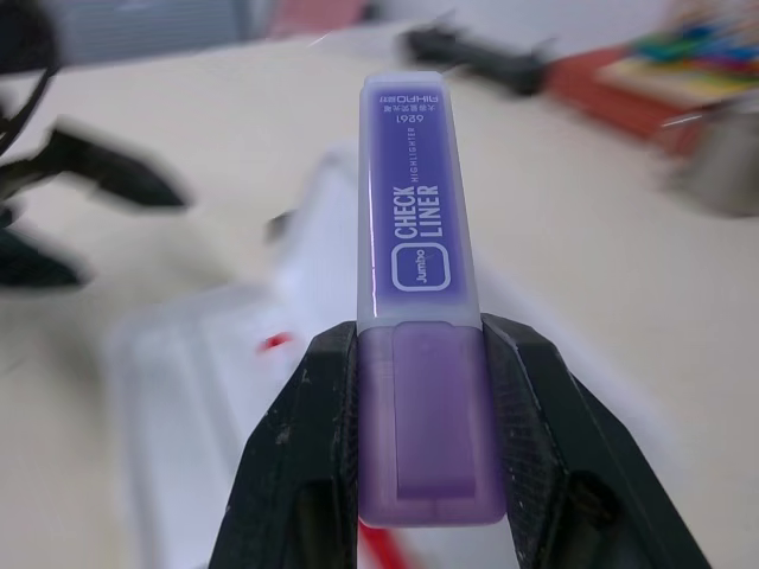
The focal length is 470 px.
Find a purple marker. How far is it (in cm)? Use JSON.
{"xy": [428, 453], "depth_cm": 7.8}
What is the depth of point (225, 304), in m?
0.276
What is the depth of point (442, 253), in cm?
9.8
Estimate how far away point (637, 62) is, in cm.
47.2
